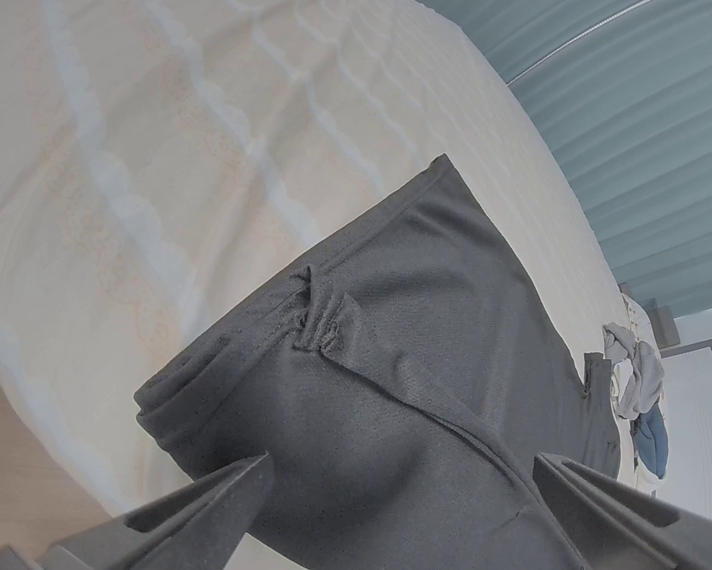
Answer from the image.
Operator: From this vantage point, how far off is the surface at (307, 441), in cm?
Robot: 10.7
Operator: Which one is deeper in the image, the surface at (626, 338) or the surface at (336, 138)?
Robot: surface at (626, 338)
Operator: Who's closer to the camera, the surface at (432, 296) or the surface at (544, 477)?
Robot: surface at (544, 477)
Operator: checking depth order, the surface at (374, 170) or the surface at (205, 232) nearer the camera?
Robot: surface at (205, 232)
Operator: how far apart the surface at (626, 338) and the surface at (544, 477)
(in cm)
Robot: 72.1
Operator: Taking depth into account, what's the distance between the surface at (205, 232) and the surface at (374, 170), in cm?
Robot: 13.1
